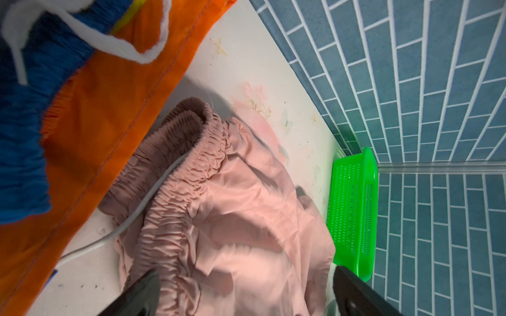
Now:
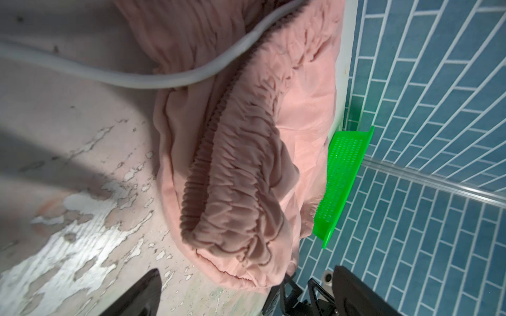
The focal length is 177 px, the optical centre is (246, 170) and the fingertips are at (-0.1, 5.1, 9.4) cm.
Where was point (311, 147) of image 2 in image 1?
[284, 214]
